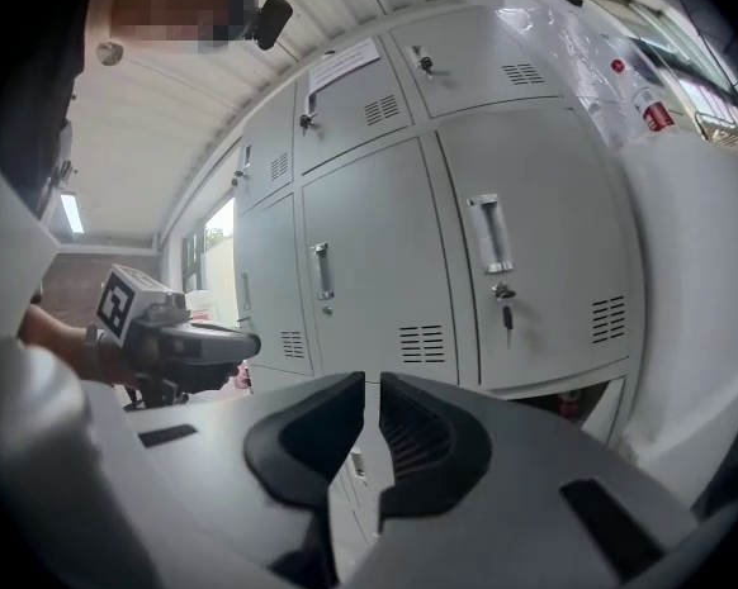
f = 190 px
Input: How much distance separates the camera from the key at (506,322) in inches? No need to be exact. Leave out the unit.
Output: 8
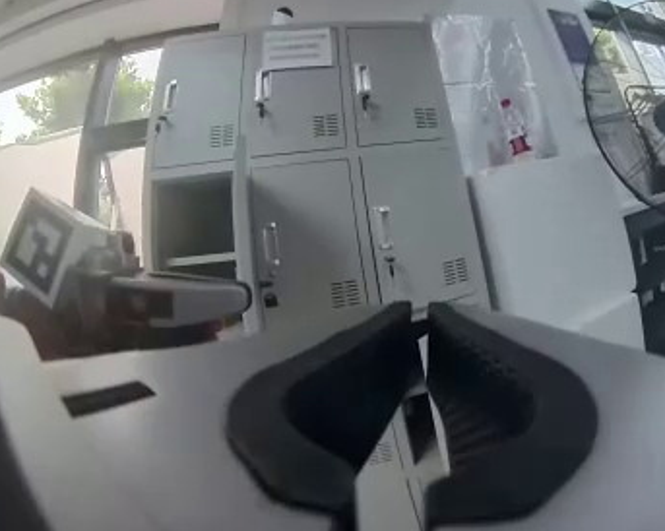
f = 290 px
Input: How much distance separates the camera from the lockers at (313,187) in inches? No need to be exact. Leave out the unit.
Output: 30
